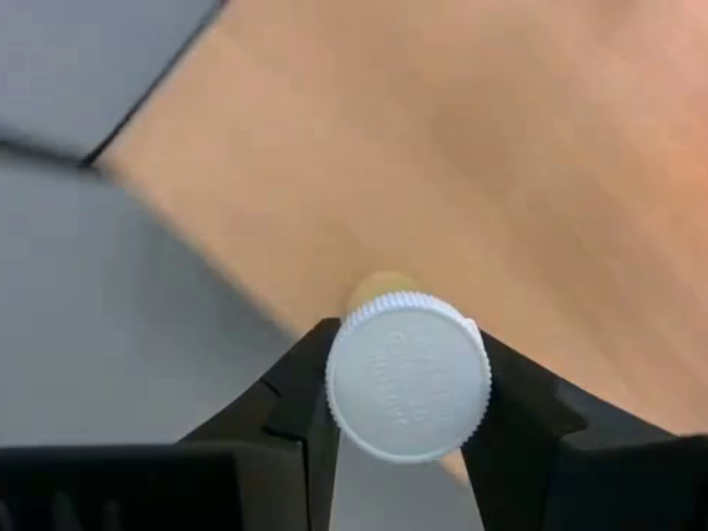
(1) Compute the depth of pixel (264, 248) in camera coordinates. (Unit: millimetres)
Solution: Somewhere near 137mm.
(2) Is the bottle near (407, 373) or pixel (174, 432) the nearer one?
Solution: The bottle near (407, 373), by the look of it.
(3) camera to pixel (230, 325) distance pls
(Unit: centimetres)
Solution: Roughly 18.5cm.
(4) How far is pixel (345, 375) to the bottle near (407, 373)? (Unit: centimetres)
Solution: I get 0.9cm.
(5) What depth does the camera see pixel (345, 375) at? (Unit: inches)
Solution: It's 2.8in away.
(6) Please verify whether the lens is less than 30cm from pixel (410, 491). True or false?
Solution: true
